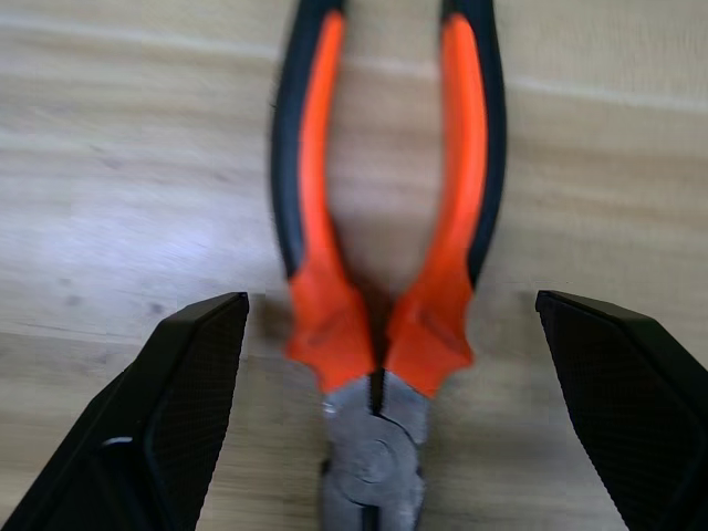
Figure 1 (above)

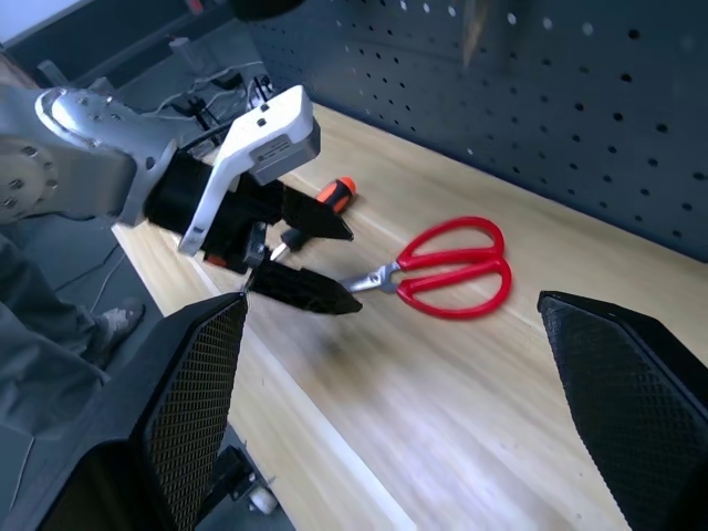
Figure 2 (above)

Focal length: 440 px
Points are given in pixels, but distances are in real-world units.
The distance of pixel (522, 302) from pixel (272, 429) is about 0.193 m.
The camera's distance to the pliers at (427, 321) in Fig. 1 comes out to 0.096 m.
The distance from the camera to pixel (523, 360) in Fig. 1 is 0.114 m.
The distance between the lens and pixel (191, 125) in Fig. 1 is 0.113 m.
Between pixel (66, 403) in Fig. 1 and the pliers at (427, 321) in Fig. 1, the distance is 0.092 m.
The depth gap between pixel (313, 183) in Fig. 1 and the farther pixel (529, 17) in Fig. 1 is 0.022 m.
